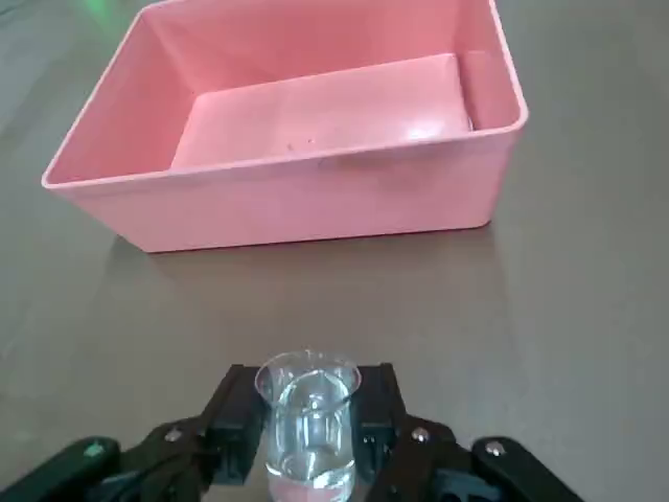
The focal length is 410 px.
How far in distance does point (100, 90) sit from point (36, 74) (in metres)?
0.39

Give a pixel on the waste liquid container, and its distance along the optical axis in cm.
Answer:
(302,124), 40.9 cm

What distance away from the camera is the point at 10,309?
363mm

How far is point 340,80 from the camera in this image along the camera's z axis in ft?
1.43

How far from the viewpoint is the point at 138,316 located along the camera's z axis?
329 mm

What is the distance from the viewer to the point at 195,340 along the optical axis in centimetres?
30.6

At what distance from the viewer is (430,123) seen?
0.37 metres

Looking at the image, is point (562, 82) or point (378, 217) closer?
point (378, 217)

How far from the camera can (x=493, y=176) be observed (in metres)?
0.25

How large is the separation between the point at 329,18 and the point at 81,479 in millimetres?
425

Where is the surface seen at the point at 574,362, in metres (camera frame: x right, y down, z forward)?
(0.143, 0.065, 0.242)

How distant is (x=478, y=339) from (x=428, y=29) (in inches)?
12.33

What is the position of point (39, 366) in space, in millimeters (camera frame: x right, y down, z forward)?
(-241, 90, 324)

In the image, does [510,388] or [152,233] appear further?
[152,233]

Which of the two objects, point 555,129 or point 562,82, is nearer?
point 555,129

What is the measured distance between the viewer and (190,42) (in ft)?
1.40

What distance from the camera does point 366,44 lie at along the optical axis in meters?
0.42

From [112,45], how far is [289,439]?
68.5cm
